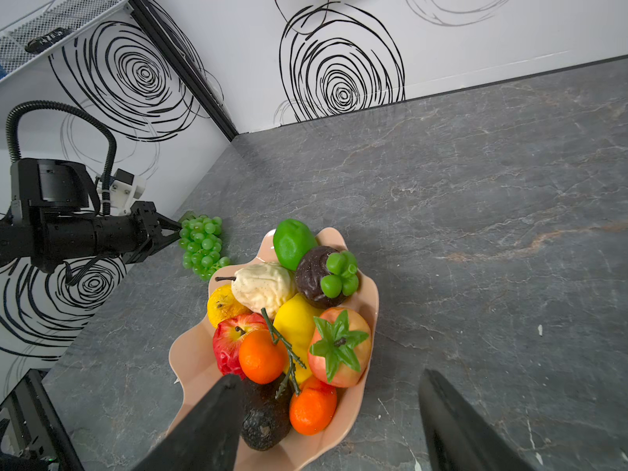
Say whether the dark wrinkled fruit seen at (265, 424) is located less than 10 in from the camera that shot this. Reply YES or NO.

YES

the depth at the beige pear seen at (262, 285)? Tell me briefly.

The camera is 11.5 in from the beige pear seen at (262, 285).

point (289, 18) vs the green calyx seen at (340, 352), which is further away
Tell me briefly.

Probably point (289, 18).

Quick check: how far is the green lime seen at (291, 243) from the fruit bowl seen at (194, 359)? Tell me briefly.

I'd say 6.8 in.

I'd like to know how much farther the red apple seen at (228, 338) is than point (526, 376) from where the camera is. Tell me briefly.

About 2.9 in further away.

Can you tell me which is farther away, the lemon seen at (297, 322) or the fruit bowl seen at (194, 359)? Tell me briefly.

The fruit bowl is the more distant one.

What's the camera's distance to the green lime seen at (291, 243)? Tell me briefly.

Depth: 11.8 in.

